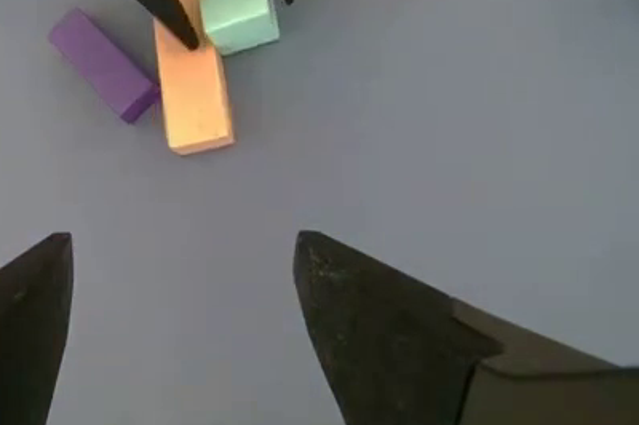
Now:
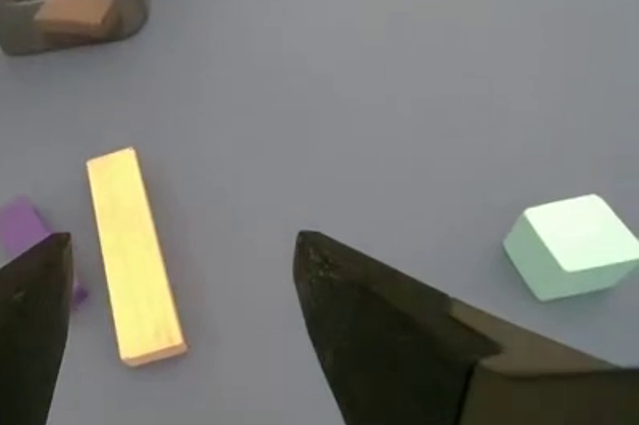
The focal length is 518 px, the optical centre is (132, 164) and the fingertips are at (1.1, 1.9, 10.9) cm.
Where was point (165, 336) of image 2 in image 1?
[210, 129]
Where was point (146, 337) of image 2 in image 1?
[192, 129]
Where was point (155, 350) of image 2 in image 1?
[202, 141]
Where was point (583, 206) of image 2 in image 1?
out of view
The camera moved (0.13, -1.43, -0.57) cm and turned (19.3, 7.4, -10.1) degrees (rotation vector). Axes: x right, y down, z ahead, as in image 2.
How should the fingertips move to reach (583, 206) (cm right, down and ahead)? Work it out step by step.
Match in image 1: out of view, so can't triangulate
Estimated depth ≈ 20.5 cm
Right of the camera ≈ 18.2 cm
Down from the camera ≈ 1.7 cm
From the fingertips = (right, down, depth) − fingertips = (18.2, 1.7, 20.5) − (1.1, 1.9, 10.9) = (17.1, -0.2, 9.6) cm
Between the fingers? no
